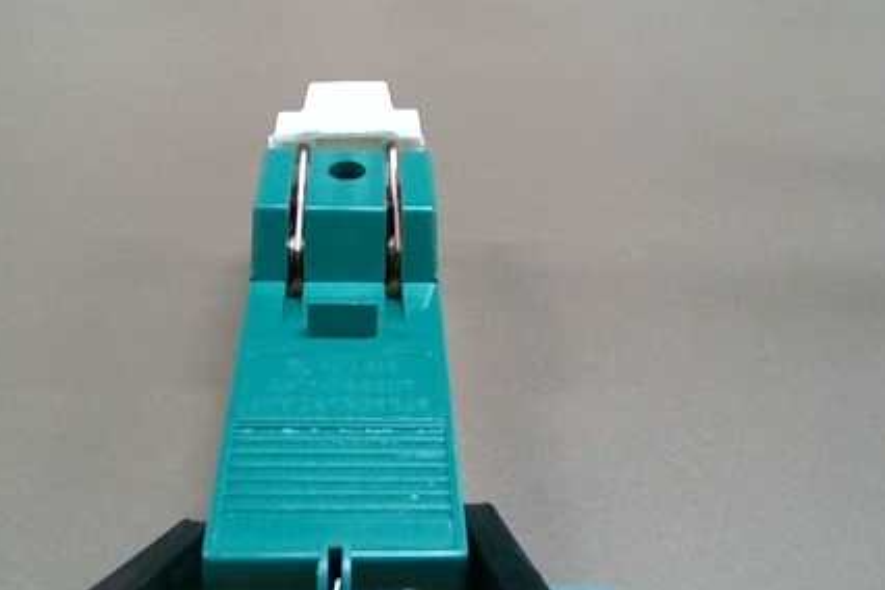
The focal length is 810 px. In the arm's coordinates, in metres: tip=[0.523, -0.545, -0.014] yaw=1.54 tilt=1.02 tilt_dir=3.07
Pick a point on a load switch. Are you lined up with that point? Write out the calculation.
Load switch: pixel (343, 395)
Going straight down, the gripper lands at: (338, 542)
Error right in the picture ≈ 0.001 m
Error up in the picture ≈ 0.010 m
Picture right, in the arm's axes = (cos(yaw), sin(yaw)) = (cos(1.54), sin(1.54)) = (0.031, 1.000)
Picture up, in the arm's axes = (-sin(yaw), cos(yaw)) = (-1.000, 0.031)
Move = error right × picture right + error up × picture up = 0.001 × (0.031, 1.000) + 0.010 × (-1.000, 0.031) = (-0.010, 0.001) m
Goal = tip + move = (0.523, -0.545) + (-0.010, 0.001) = (0.513, -0.544) m
Distance to move = √((-0.010)² + 0.001²) = 0.010 m
Lined up (within 0.02 m)? 0.010 < 0.02, so yes
